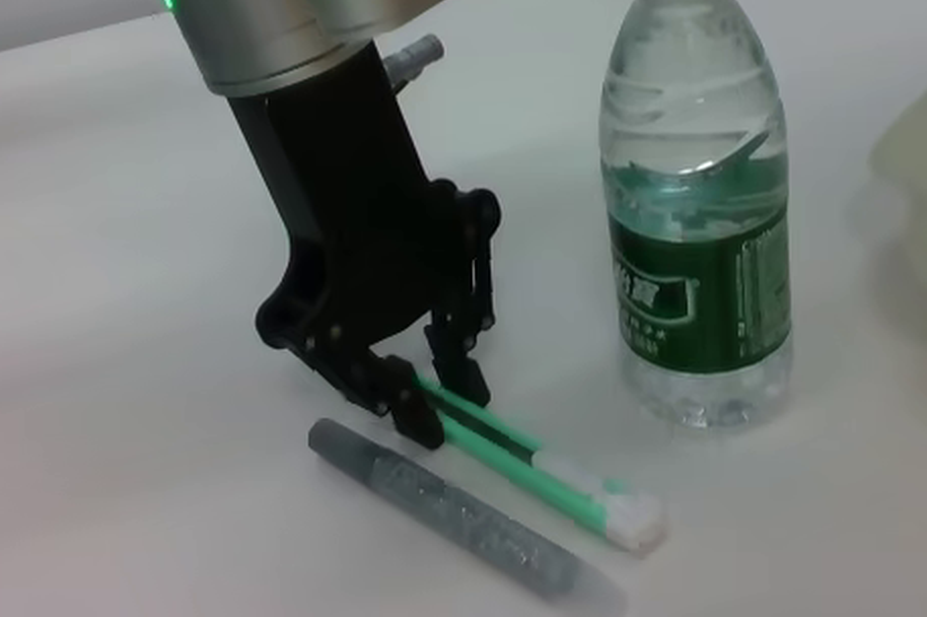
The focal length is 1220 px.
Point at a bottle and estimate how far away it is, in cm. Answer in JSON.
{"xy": [692, 114], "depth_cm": 36.9}
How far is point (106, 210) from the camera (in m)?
0.603
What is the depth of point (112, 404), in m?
0.473
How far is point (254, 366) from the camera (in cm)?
48.2
